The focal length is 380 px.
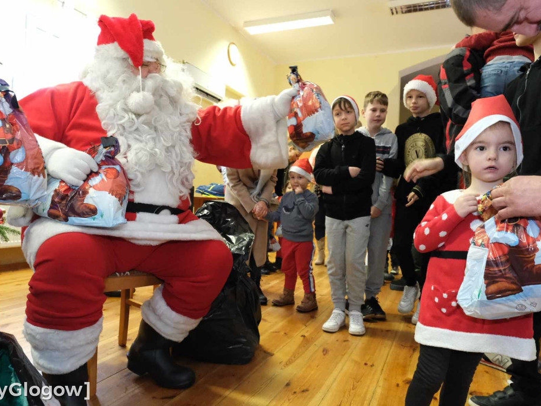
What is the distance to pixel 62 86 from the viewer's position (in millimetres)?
1334

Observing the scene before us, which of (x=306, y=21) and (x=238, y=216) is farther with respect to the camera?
(x=306, y=21)

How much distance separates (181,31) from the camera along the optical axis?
452 cm

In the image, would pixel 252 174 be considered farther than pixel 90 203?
Yes

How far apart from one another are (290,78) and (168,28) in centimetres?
350

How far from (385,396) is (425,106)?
68.3 inches

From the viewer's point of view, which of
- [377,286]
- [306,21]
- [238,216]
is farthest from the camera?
[306,21]

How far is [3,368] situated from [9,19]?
297 cm

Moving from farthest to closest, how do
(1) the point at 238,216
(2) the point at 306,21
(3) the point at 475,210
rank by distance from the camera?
1. (2) the point at 306,21
2. (1) the point at 238,216
3. (3) the point at 475,210

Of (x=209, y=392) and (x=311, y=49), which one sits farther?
(x=311, y=49)

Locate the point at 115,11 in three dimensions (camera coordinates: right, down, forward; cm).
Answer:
(-151, -187, 365)

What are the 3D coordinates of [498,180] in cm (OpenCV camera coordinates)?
(66, -7, 108)

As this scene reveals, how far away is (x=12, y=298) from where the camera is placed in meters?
2.25

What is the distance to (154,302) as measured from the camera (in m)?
1.34

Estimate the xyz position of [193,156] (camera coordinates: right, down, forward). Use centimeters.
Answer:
(-30, -18, 148)

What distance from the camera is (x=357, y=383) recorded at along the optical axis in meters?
1.46

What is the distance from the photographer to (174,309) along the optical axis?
1.31 m

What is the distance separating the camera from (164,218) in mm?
1285

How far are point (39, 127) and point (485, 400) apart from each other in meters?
1.77

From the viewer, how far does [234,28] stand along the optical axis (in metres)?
5.64

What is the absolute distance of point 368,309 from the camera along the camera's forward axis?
224cm

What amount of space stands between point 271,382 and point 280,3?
474cm

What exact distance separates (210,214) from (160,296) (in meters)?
0.63
